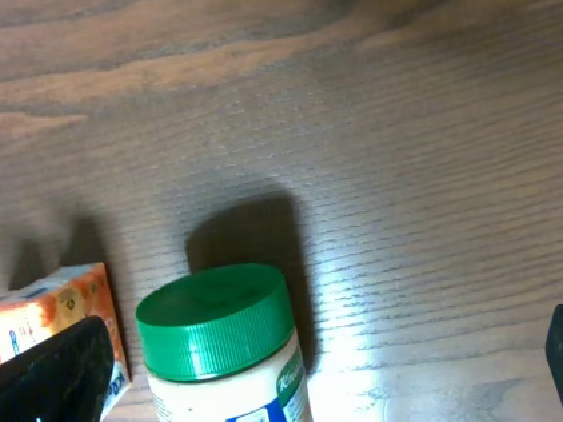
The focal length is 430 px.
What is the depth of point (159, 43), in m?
0.21
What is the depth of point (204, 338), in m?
0.16
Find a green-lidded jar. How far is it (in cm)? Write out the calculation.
Location: (215, 322)
Edges: (148, 372), (297, 343)
Apparent size = √((297 − 148)² + (372 − 343)²) = 152 px
Physical size ≈ 6.0 cm
Distance from the camera = focal length × physical size / apparent size = 430 × 6.0 / 152 = 17.0 cm
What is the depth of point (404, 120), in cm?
20.6
